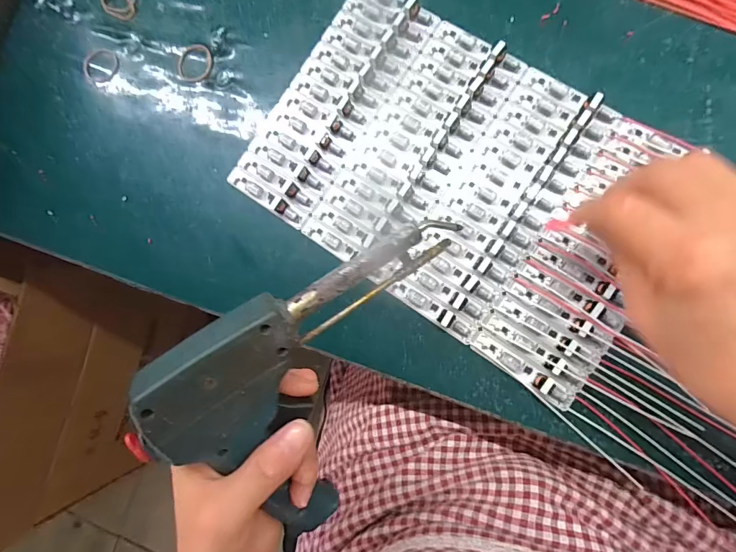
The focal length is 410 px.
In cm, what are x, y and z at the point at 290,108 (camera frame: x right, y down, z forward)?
(-6.1, -13.2, 32.1)

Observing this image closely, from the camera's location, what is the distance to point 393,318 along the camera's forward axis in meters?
0.303

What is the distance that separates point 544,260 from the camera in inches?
11.38

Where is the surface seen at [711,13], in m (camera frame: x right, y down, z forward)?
(0.240, -0.183, 0.287)

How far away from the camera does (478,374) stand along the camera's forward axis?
29.2 cm

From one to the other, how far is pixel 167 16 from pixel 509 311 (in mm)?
371

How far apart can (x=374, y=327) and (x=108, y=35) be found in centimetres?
34.1

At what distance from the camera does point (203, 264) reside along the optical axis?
0.324m

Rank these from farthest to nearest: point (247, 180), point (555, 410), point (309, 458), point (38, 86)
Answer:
point (38, 86) → point (247, 180) → point (555, 410) → point (309, 458)

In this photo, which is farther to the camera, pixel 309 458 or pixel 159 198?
pixel 159 198

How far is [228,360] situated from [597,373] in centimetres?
23.7

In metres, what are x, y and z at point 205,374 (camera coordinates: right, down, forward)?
(-0.075, 0.045, 0.190)

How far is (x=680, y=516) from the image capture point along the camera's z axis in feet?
1.032

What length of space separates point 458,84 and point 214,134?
19.7cm

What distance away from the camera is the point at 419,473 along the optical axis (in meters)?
0.357

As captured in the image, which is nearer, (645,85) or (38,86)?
(645,85)

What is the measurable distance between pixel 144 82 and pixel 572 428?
0.425m

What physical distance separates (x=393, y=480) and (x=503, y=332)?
167 millimetres

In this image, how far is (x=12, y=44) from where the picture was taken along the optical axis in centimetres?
36.4

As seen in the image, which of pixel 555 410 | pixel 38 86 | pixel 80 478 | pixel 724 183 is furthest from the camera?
pixel 80 478

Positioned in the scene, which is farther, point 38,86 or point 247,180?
point 38,86

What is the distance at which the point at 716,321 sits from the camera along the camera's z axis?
6.57 inches

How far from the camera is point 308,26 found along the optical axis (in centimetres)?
32.7
